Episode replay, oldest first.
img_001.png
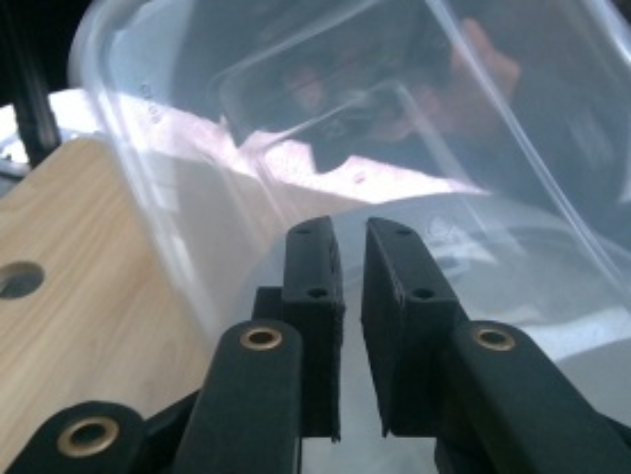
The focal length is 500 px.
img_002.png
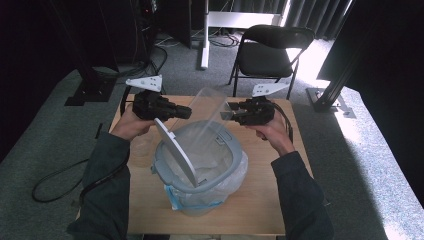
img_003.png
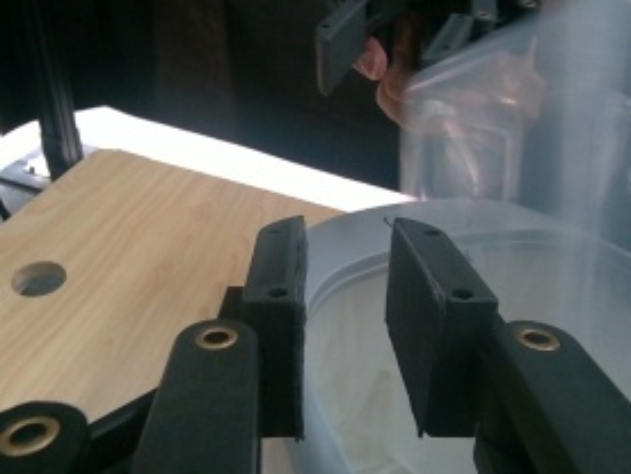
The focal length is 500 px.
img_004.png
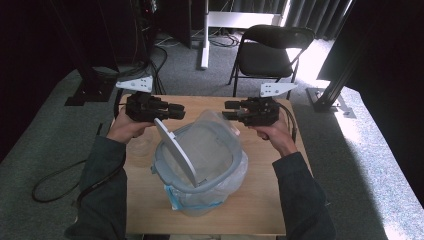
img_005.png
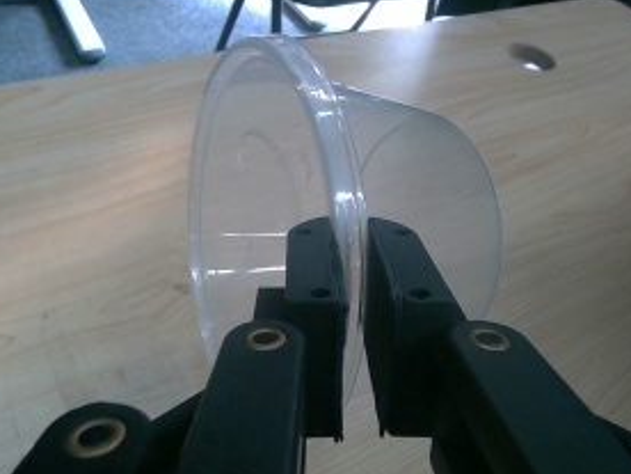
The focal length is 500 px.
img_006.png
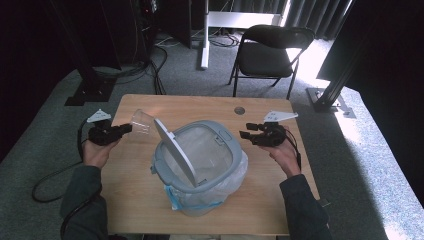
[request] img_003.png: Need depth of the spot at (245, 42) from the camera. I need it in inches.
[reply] 54.3
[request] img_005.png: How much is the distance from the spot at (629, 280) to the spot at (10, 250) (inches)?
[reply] 14.1
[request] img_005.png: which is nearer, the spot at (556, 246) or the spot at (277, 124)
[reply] spot at (277, 124)
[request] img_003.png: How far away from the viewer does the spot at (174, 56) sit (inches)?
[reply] 57.4
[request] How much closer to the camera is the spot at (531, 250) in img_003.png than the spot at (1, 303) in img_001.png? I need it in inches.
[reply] 9.6
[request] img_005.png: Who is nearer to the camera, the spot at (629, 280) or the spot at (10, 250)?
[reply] spot at (10, 250)
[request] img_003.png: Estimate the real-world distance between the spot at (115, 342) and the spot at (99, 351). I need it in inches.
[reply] 0.6
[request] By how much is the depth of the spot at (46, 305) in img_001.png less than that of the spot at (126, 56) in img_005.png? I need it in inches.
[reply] 37.9
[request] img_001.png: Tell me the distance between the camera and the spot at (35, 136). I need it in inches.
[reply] 56.4
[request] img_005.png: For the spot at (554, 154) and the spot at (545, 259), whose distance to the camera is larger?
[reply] spot at (554, 154)
